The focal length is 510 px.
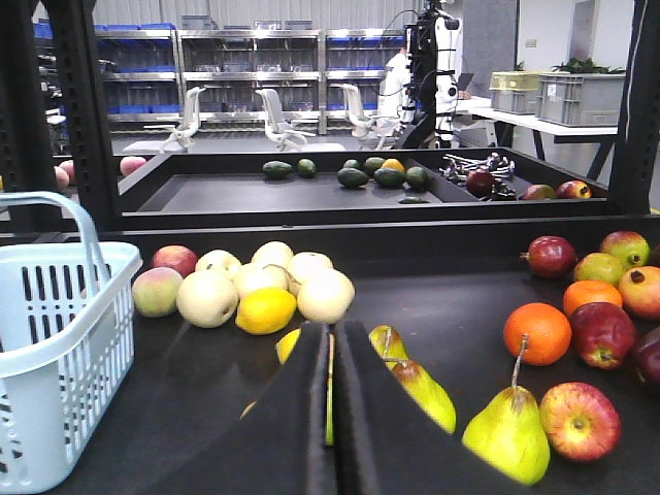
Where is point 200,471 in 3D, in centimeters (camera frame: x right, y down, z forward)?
(-1.5, 2.9, 6.2)

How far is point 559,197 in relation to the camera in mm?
1245

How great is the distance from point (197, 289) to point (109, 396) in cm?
19.7

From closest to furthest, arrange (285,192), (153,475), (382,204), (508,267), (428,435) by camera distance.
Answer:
(428,435) < (153,475) < (508,267) < (382,204) < (285,192)

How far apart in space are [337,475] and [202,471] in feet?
0.190

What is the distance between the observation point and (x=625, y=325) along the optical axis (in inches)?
23.97

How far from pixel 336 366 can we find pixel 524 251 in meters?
0.978

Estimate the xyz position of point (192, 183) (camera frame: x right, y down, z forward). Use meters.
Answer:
(-0.423, -0.154, 1.609)

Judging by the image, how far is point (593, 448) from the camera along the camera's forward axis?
45.7cm

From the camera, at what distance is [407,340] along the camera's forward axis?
0.699 meters

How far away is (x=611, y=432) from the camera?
457 mm

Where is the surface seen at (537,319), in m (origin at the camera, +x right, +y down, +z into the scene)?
(0.255, 0.106, 0.621)

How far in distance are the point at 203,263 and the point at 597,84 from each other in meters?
2.129

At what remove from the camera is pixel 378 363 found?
94mm

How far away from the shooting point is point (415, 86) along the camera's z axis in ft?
8.842

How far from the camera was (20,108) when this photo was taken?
3.072ft

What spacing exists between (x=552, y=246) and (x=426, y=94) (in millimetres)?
1865

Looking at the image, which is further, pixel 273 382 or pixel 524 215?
pixel 524 215

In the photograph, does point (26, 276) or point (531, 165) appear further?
point (531, 165)

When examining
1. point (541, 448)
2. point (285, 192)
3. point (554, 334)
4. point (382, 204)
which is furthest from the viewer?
point (285, 192)

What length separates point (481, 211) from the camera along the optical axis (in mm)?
1089

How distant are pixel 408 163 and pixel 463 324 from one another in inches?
41.25

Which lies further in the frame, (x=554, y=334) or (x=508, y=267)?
(x=508, y=267)
